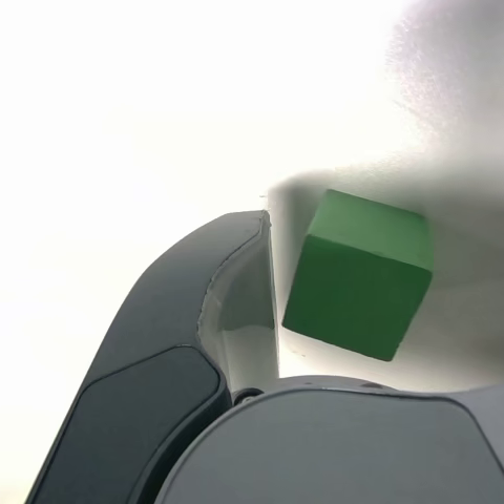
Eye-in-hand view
the green cube width estimate: 4 centimetres
distance camera to the green cube: 13 centimetres
